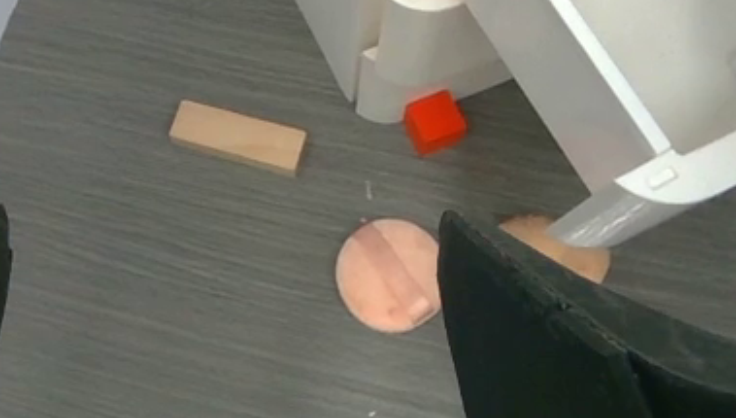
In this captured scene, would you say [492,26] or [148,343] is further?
[148,343]

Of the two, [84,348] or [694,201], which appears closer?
[694,201]

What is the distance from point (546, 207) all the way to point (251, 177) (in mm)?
163

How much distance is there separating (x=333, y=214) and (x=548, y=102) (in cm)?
18.4

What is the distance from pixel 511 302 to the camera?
116 millimetres

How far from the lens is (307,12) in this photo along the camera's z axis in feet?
1.618

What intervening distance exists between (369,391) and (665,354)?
0.368 meters

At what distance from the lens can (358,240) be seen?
1.502ft

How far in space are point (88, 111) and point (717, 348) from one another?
1.449 feet

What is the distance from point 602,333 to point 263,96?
1.354 feet

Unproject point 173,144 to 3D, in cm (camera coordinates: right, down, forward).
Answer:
(-11.3, -3.7, 47.8)

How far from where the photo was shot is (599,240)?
0.310 m

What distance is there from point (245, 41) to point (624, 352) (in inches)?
17.22

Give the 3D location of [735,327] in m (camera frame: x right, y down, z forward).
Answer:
(0.184, 0.059, 0.469)

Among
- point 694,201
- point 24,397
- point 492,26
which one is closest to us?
point 694,201

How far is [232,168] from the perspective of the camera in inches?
18.73

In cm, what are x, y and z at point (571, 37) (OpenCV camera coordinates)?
(6.2, -5.4, 27.0)

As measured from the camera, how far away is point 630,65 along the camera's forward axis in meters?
0.332

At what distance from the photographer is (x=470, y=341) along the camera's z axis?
0.446ft

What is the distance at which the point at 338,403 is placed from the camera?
444 millimetres

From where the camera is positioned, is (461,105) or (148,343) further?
(461,105)

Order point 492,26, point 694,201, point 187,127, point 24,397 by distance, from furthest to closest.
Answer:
point 187,127 → point 24,397 → point 492,26 → point 694,201

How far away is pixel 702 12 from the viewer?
0.339 meters
